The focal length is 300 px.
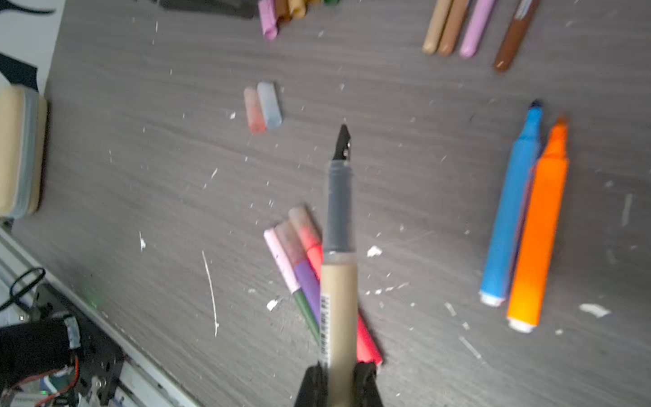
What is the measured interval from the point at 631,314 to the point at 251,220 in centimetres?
27.8

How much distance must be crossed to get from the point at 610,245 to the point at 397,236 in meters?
0.126

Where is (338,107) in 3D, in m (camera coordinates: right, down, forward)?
(0.011, -0.077, 0.259)

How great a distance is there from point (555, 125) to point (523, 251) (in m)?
0.074

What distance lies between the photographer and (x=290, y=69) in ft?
0.938

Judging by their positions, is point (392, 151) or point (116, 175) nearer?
point (392, 151)

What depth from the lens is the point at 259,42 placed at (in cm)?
30.5

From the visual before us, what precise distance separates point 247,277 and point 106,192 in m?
0.250

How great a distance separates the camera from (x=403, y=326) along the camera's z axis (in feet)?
0.716

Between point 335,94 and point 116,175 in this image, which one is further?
point 116,175

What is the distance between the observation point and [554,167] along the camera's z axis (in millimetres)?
172

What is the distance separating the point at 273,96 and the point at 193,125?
11.2 cm

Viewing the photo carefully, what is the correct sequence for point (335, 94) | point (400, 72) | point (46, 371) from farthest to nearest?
point (46, 371) > point (335, 94) > point (400, 72)

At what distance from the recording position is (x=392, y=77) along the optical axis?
0.785 ft

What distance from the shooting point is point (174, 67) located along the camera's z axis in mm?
363

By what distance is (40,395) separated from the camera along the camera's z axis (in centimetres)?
35.2

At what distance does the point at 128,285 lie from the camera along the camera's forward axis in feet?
1.205

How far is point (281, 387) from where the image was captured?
0.261 meters

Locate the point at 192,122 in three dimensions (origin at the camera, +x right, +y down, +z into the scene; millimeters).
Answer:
(-146, -83, 341)

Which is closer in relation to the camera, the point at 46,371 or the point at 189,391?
the point at 189,391

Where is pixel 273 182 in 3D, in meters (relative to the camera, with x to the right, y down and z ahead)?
(-0.048, -0.018, 0.283)

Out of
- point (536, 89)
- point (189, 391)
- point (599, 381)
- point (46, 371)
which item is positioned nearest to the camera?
point (599, 381)

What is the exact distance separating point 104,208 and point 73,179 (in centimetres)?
9.0
